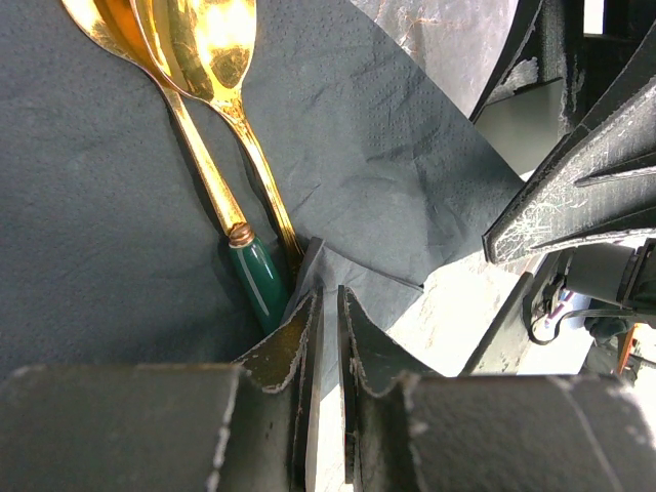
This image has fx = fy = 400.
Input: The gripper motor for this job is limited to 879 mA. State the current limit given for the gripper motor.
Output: 879 mA
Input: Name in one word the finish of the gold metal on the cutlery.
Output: Shiny
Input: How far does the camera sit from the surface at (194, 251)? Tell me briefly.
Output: I'd estimate 11.9 cm.
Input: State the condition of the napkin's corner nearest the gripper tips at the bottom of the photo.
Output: Folded over
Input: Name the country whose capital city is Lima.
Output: Peru
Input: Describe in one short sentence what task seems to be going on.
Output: The gripper seems to be folding a dark napkin around some cutlery.
